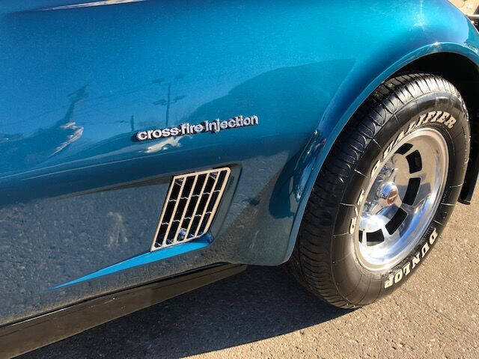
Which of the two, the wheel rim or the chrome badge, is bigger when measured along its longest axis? the wheel rim
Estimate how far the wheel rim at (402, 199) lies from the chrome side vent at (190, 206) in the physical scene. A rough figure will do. 0.8 m
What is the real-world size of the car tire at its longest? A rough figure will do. 0.6 m
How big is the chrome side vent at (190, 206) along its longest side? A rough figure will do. 0.2 m
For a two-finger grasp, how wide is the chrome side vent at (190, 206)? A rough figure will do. 0.1 m
